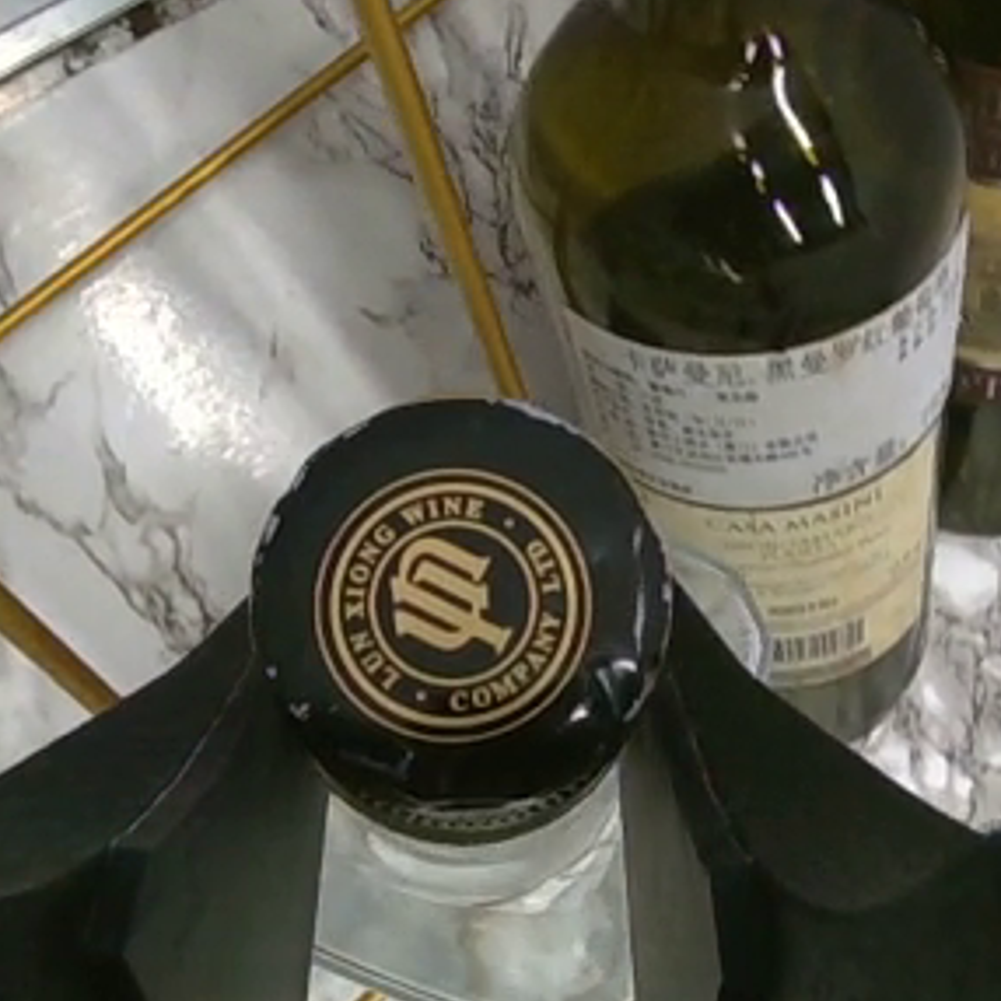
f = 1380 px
(1) Tell which is farther away: the wine bottle at (743,134) or the black gold-printed cap.
Solution: wine bottle
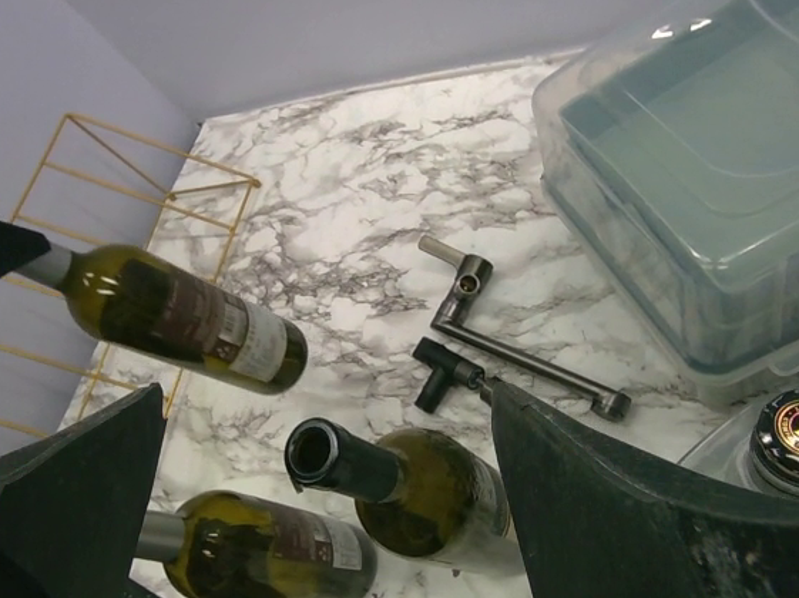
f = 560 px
(2) Tell which is farther away: the bottle at (130,298) or the wine rack.
Solution: wine rack
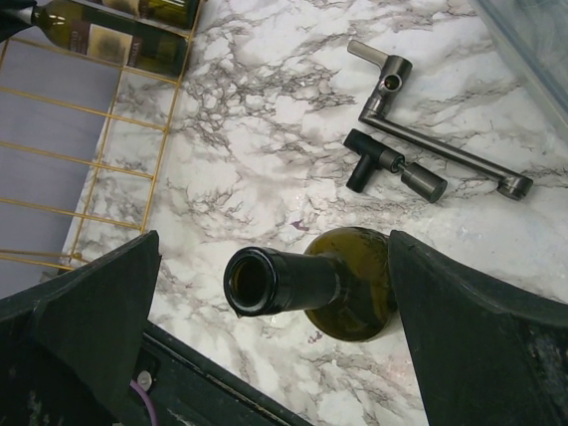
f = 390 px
(3) Tell which is farther away: the wine rack or the green bottle at (80,28).
Solution: wine rack
